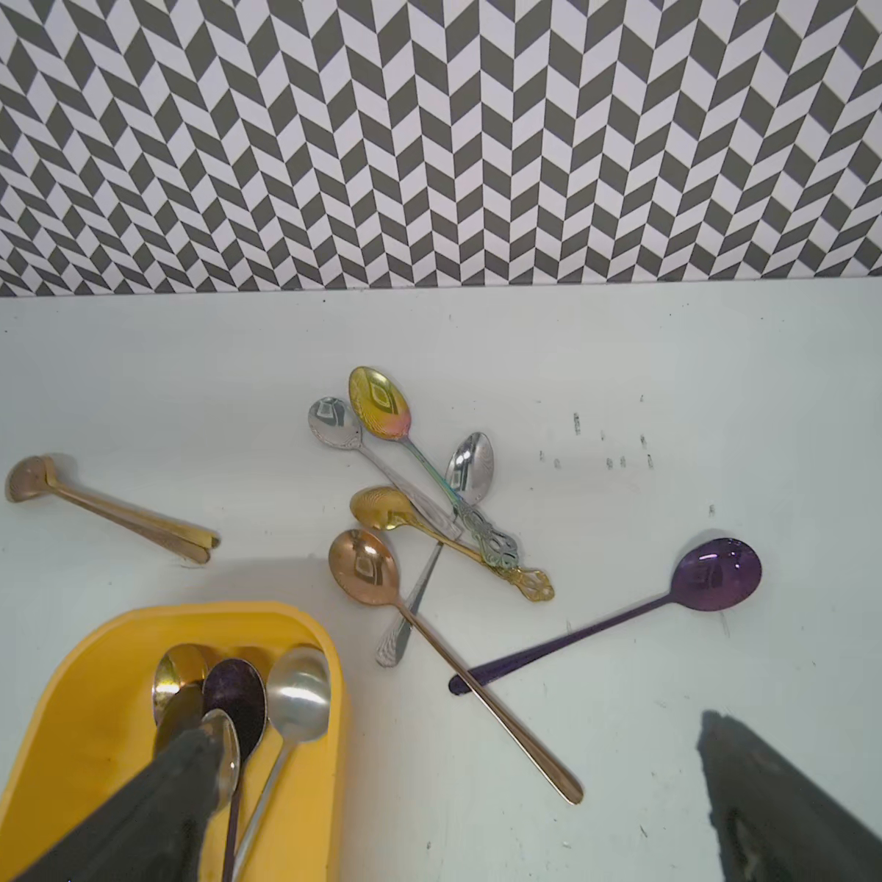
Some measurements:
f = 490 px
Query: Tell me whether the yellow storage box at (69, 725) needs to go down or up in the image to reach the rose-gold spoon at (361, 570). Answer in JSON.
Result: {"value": "up"}
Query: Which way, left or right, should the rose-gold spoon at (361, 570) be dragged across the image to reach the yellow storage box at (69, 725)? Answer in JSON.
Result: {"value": "left"}
